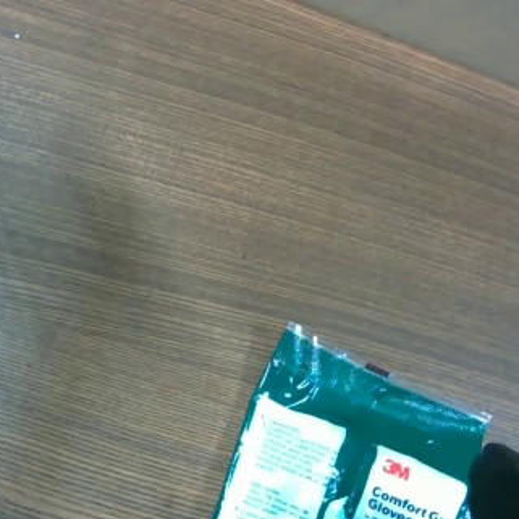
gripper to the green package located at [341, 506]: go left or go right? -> Right
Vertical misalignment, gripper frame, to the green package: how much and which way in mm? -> Down: 155 mm
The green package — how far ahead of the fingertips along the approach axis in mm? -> 131 mm
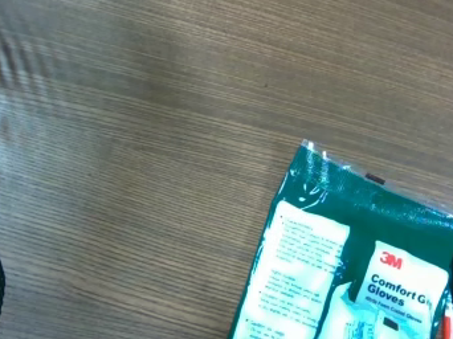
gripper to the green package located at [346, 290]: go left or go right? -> Right
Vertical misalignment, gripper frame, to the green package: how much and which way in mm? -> Down: 155 mm
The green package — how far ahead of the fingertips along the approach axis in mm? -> 131 mm
